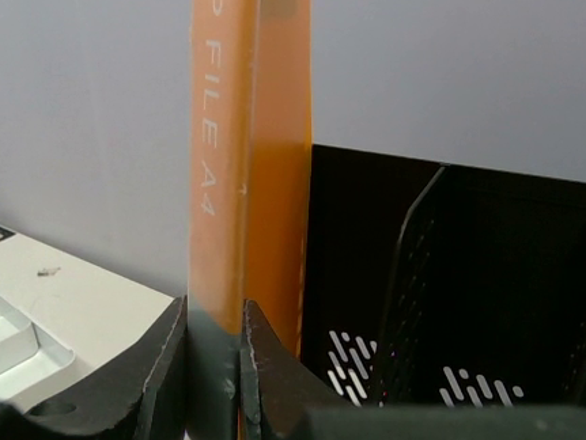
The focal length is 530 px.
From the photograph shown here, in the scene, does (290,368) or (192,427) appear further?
(192,427)

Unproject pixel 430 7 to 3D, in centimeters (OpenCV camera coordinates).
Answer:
(9.5, -14.9, 39.4)

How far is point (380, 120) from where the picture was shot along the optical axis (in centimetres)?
44.5

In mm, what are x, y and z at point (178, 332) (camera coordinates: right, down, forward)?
(-25, 25, 114)

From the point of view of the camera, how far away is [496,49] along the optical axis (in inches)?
15.07

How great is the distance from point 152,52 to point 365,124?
24.3cm

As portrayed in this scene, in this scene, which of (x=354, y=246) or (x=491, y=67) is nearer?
(x=354, y=246)

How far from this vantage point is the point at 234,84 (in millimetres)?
102

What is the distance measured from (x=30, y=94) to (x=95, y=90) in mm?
132

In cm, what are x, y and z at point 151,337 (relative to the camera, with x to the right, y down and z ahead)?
(-3.0, 2.5, 10.8)

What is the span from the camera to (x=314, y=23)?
1.462 feet

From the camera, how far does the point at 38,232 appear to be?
809 millimetres

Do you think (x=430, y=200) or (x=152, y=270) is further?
(x=152, y=270)

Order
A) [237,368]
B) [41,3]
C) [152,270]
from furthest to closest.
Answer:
1. [152,270]
2. [41,3]
3. [237,368]

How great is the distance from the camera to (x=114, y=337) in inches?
23.16

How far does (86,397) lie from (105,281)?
2.178 ft

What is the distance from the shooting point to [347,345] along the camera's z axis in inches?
12.71

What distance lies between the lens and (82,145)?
2.198 ft

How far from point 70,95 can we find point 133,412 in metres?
0.65

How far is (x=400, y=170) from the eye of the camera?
0.28 m

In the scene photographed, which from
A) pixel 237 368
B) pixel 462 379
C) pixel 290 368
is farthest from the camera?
pixel 462 379

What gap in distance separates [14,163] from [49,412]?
31.77 inches

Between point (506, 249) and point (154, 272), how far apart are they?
1.681 feet
